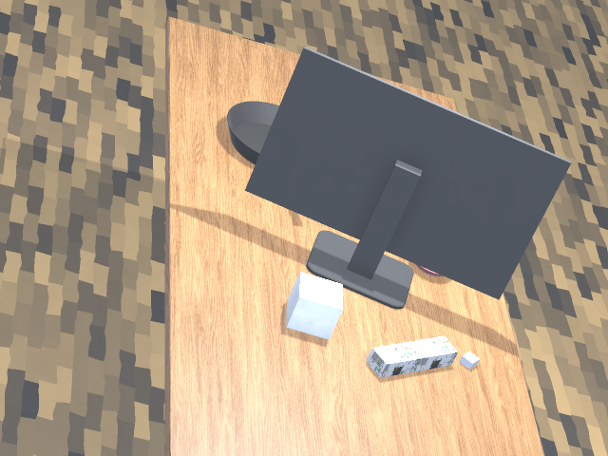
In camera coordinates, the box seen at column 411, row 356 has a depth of 3.47 metres.
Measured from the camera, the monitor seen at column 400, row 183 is 3.56 metres away.
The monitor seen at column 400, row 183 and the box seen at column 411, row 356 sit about 0.35 metres from each other.
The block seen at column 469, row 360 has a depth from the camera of 3.56 metres.
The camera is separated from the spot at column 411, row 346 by 3.50 metres.
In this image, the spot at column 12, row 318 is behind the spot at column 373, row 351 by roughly 0.94 metres.
